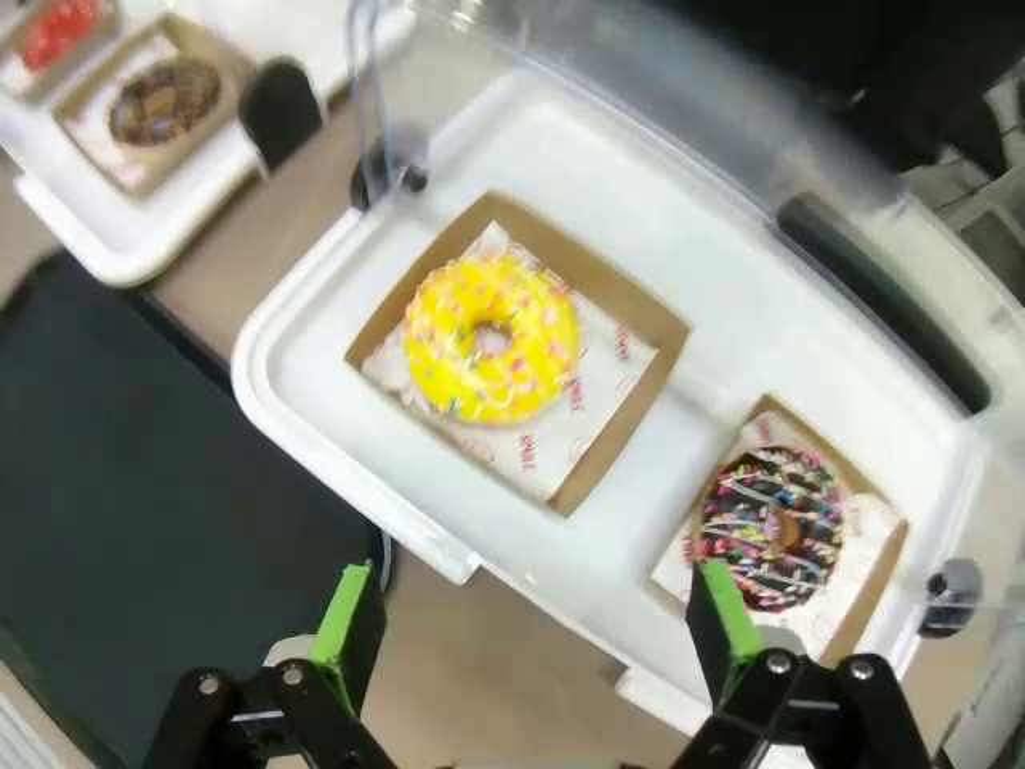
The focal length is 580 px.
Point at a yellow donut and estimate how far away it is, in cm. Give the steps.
Position in the image: (510, 295)
Opposite edges: (402, 338), (578, 338)
Span in pixels = 578 - 402 = 176 px
Physical span ≈ 9.2 cm
Distance from the camera = focal length * physical span / span in pixels = 580 * 9.2 / 176 = 30.3 cm
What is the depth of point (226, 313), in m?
0.321
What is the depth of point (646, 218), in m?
0.360
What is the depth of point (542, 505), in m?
0.310
